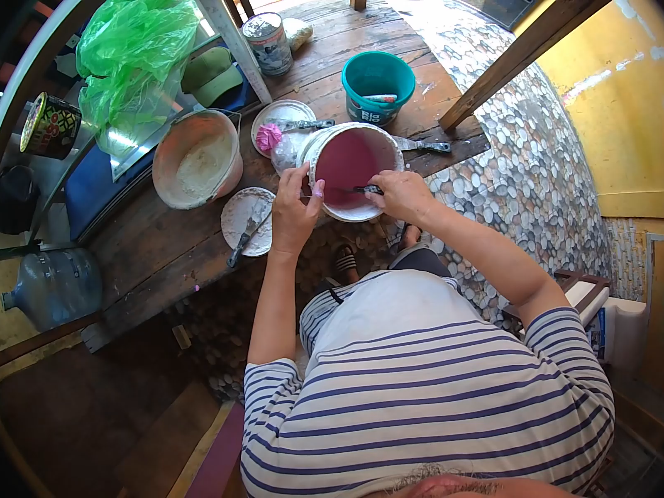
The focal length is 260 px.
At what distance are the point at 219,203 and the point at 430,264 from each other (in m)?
0.711

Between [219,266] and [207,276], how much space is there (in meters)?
0.054

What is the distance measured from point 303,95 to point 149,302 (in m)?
0.820

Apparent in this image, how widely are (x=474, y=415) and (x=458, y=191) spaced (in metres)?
1.397

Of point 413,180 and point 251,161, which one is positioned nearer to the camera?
point 413,180

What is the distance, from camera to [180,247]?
0.673 m

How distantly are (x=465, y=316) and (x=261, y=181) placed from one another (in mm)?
575

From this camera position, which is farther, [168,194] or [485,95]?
[168,194]

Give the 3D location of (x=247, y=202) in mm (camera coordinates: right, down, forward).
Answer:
(-224, -122, 648)

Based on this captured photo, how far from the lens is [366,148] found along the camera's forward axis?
565 millimetres

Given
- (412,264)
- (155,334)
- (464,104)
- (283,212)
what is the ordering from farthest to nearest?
(155,334) > (412,264) > (464,104) > (283,212)

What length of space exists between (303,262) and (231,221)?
750mm

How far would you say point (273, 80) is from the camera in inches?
24.49

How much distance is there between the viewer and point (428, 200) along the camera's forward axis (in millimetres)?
380

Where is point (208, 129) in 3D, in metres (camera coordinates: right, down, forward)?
(-0.322, -0.308, 0.551)

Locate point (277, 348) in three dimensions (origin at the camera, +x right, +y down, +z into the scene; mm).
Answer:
(-93, 167, 398)

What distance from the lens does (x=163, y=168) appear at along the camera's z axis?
0.520 meters

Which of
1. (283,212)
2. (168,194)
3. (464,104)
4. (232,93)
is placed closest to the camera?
(283,212)

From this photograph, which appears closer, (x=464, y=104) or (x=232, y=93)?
(x=464, y=104)

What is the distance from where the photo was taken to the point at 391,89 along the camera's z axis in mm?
569

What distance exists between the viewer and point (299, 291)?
1.416m

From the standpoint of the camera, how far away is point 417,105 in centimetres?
62.5

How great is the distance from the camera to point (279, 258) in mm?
404
